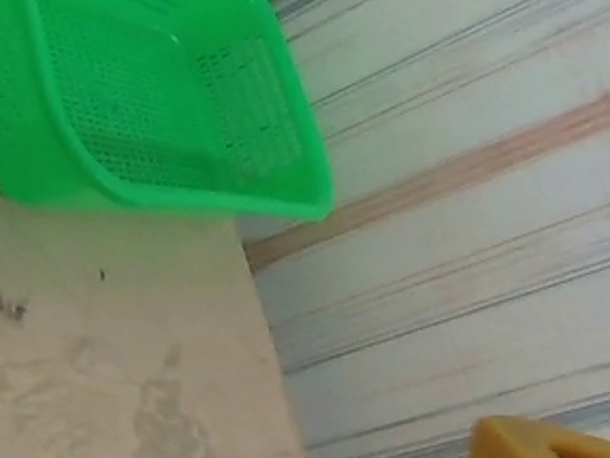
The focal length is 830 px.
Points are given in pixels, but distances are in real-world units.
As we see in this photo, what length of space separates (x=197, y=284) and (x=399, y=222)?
0.215m

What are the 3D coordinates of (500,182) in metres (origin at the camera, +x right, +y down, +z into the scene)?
(0.170, -0.043, 0.766)

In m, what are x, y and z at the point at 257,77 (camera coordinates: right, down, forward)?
(-0.047, -0.145, 0.790)

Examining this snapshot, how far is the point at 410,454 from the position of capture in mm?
793

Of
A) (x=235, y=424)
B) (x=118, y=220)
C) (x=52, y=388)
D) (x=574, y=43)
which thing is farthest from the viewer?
(x=574, y=43)

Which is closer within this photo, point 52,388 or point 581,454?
point 581,454

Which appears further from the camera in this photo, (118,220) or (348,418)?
(348,418)

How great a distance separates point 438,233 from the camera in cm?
78.8

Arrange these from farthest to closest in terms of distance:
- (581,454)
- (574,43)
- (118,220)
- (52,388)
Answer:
1. (574,43)
2. (118,220)
3. (52,388)
4. (581,454)

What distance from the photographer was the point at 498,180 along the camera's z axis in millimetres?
767

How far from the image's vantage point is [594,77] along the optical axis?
0.735 meters

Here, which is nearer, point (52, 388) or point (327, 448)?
point (52, 388)

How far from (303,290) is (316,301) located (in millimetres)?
17

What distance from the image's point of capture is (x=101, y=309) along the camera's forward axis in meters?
0.570

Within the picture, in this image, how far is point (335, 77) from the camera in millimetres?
829

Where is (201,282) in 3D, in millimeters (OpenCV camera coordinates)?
(-88, 44, 699)

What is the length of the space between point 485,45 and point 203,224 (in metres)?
0.303

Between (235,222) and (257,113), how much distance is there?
127 millimetres

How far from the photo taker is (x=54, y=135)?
0.447m

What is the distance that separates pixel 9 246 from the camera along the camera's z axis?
51.0 centimetres

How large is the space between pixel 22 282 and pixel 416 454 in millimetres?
428

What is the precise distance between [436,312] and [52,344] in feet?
1.271

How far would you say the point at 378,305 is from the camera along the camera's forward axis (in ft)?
2.652
